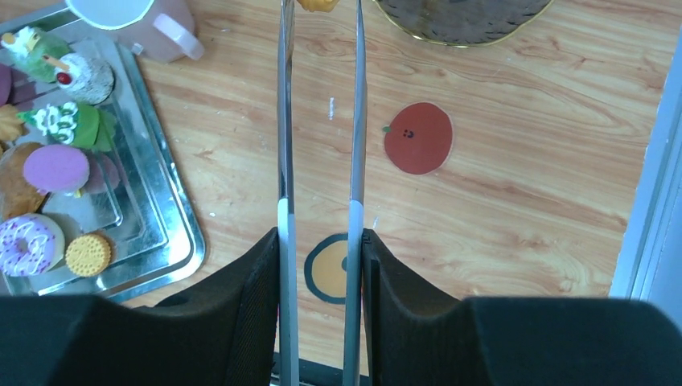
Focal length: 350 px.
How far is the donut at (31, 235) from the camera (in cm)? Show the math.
Physical size ≈ 6.7 cm
Opposite edges: (32, 214), (32, 275)
Size in the image = 275 - 214 = 61 px
Distance from the camera = focal length × physical size / size in the image = 350 × 6.7 / 61 = 38.4 cm
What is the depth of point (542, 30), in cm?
40.6
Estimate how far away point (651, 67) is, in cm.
40.7
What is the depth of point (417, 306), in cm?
6.9
